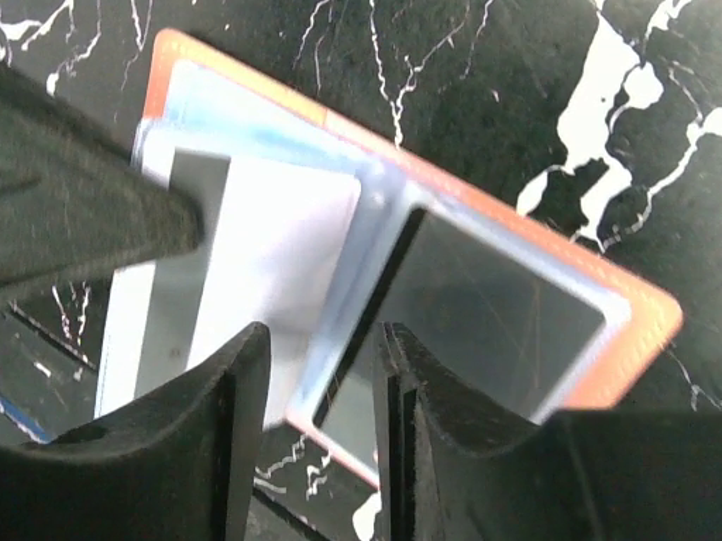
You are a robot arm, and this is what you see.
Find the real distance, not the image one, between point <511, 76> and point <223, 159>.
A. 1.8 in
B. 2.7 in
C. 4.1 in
B.
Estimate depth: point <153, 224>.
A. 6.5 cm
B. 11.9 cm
B.
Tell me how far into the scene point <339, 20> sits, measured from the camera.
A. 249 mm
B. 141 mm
B.
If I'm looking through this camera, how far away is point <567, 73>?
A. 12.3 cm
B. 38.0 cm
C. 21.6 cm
A.
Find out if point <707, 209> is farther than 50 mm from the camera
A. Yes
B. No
A.
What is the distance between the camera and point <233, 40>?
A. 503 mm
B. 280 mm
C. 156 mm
C.
